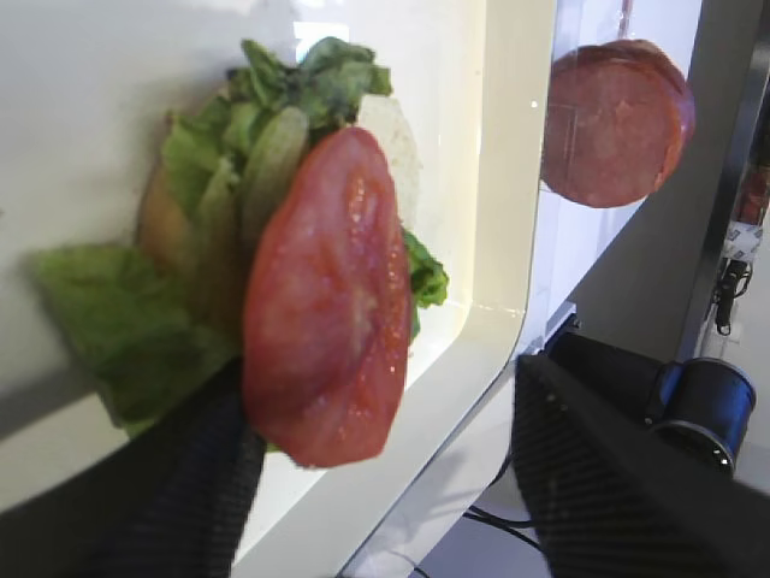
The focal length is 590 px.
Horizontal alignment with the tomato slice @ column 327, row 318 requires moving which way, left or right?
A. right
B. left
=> B
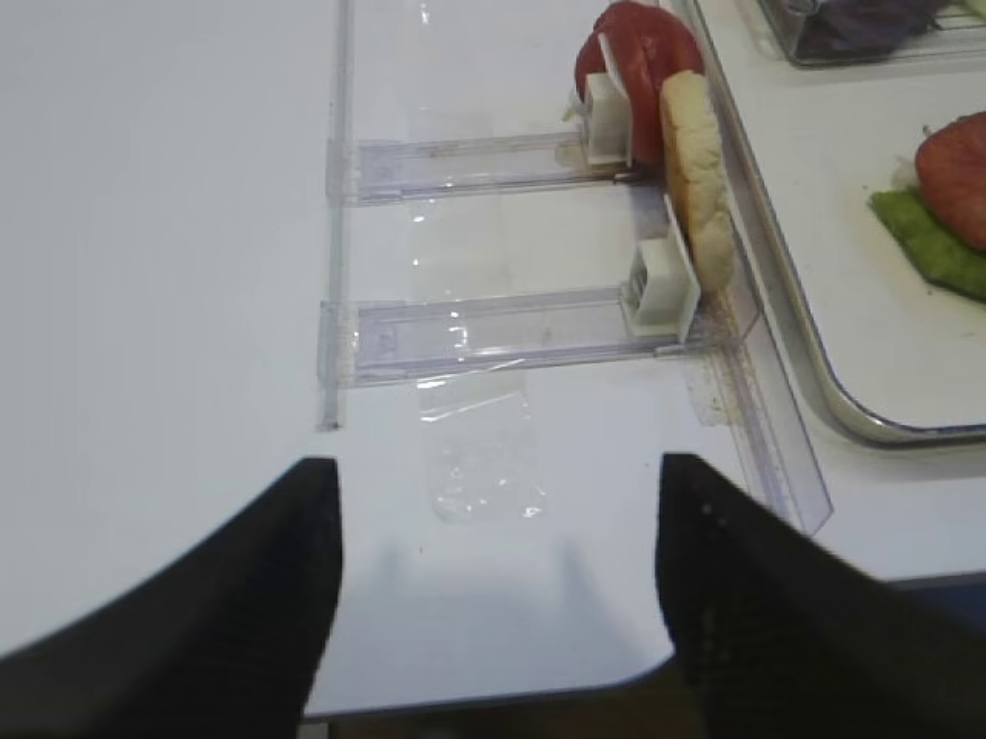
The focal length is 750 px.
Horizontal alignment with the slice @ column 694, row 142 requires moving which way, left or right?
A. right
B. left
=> A
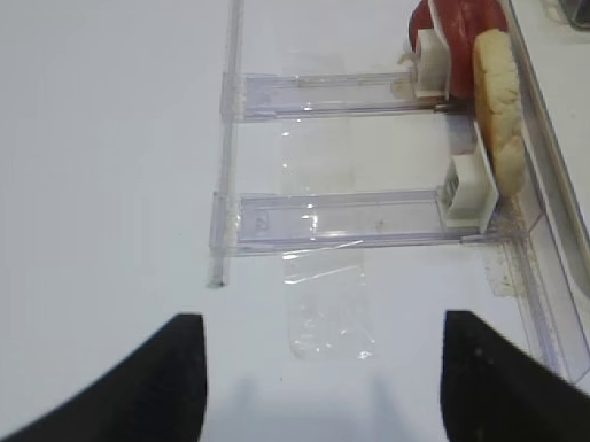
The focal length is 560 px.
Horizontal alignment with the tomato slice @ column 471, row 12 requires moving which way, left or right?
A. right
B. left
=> A
